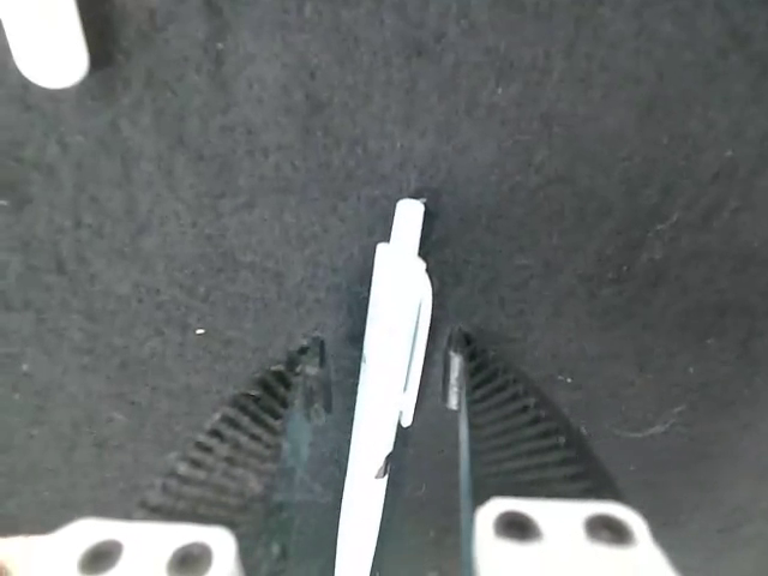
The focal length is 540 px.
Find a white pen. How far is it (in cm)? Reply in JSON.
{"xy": [390, 348], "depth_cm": 12.6}
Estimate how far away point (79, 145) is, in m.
0.112
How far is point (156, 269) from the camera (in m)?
0.125
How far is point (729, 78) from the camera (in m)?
0.102
